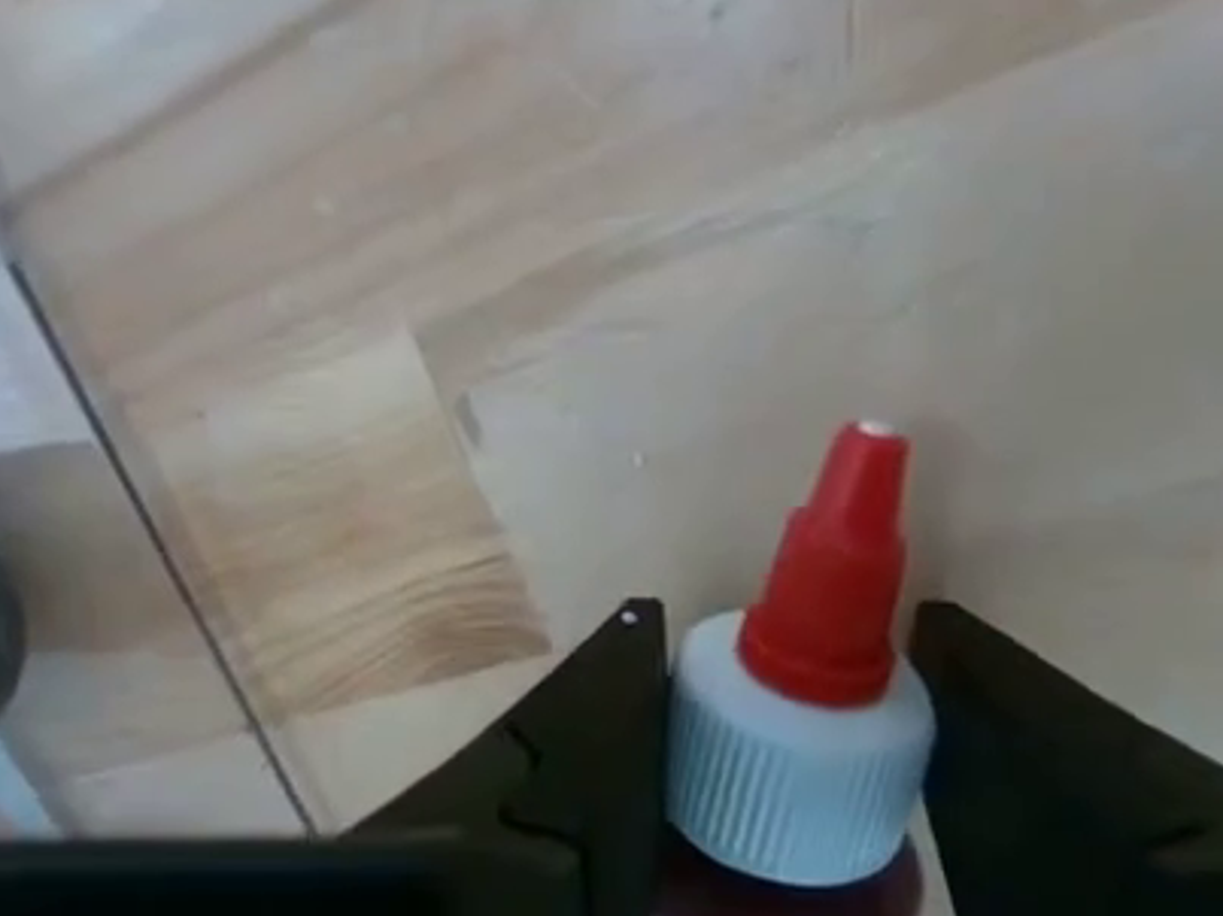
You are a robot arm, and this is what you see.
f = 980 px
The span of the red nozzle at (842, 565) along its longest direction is 28 millimetres.
